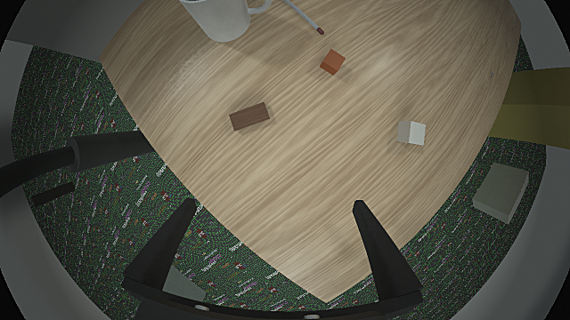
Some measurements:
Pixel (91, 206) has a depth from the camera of 41.9 in.
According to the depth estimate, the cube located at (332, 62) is 9.3 in from the camera.
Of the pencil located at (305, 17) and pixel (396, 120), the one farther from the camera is pixel (396, 120).
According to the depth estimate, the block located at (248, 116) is 10.1 in from the camera.
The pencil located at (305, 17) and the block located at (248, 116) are 7.3 in apart.
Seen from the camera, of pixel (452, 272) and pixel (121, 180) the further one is pixel (452, 272).
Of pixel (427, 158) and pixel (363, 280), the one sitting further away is pixel (363, 280).
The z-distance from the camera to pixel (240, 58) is 10.0 in.
